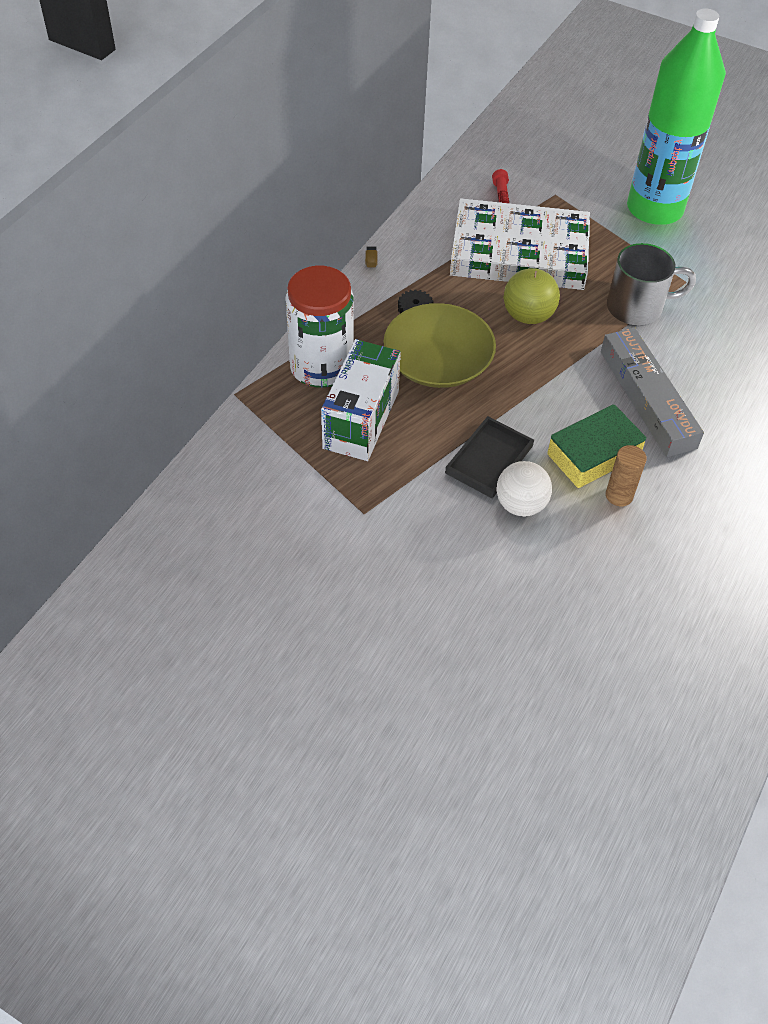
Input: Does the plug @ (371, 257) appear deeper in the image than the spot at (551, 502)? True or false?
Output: true
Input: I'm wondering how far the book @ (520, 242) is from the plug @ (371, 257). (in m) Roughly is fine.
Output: 0.2 metres
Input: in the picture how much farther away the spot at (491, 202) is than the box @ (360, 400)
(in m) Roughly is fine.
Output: 0.3 metres
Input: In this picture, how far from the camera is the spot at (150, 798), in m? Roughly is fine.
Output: 1.2 metres
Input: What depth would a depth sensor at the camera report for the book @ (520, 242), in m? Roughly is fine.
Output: 1.6 metres
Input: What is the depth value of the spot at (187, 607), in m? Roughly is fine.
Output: 1.3 metres
